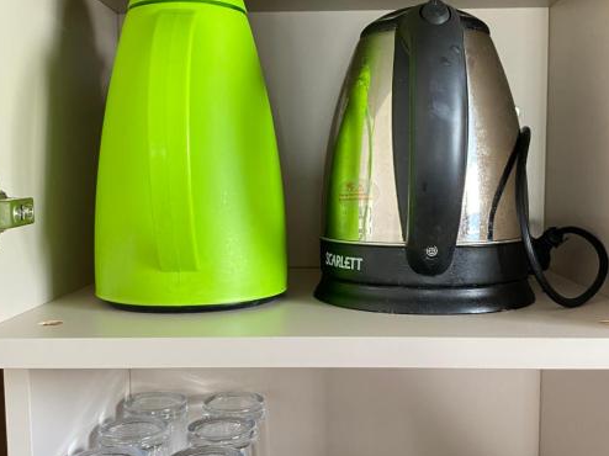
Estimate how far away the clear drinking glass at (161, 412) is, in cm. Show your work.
Edge pixels: (121, 414), (188, 414)
Real size ≈ 6.9 cm
Apparent size = 188 − 121 = 67 px
Focal length ≈ 700 px
Depth = focal length × real size / apparent size = 700 × 6.9 / 67 = 72.1 cm
